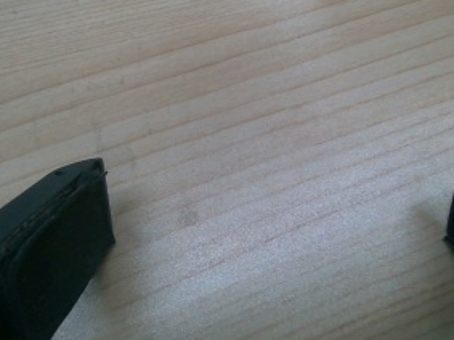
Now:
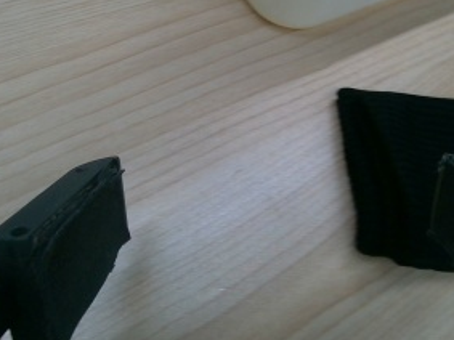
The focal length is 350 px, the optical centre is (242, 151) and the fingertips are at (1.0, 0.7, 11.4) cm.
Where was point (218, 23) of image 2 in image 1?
out of view
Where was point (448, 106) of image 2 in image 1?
out of view
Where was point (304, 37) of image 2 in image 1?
out of view
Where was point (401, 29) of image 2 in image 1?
out of view
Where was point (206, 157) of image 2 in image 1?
[436, 159]
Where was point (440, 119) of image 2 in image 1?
out of view
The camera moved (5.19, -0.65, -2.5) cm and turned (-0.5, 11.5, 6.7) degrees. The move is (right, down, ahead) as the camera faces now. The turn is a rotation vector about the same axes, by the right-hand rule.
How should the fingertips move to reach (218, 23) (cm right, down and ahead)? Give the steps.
Same point in image 1: out of view, so can't triangulate
Depth ≈ 17.5 cm
Right of the camera = (x - centre x) × depth / focal length = (218 - 242) × 17.5 / 350 = -1.2 cm
Down from the camera = (y - centre y) × depth / focal length = (23 - 151) × 17.5 / 350 = -6.4 cm
Offset = (right, down, depth) - fingertips = (-1.2, -6.4, 17.5) - (1.0, 0.7, 11.4) = (-2.2, -7.1, 6.1) cm
If I closed now, would that point be between the fingertips? no
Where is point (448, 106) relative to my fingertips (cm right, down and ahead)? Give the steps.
Same point in image 1: out of view, so can't triangulate
Depth ≈ 15.8 cm
Right of the camera = (x - centre x) × depth / focal length = (448 - 242) × 15.8 / 350 = 9.3 cm
Down from the camera = (y - centre y) × depth / focal length = (106 - 151) × 15.8 / 350 = -2.0 cm
Offset = (right, down, depth) - fingertips = (9.3, -2.0, 15.8) - (1.0, 0.7, 11.4) = (8.3, -2.7, 4.4) cm
If I closed now, would that point be between the fingertips? no
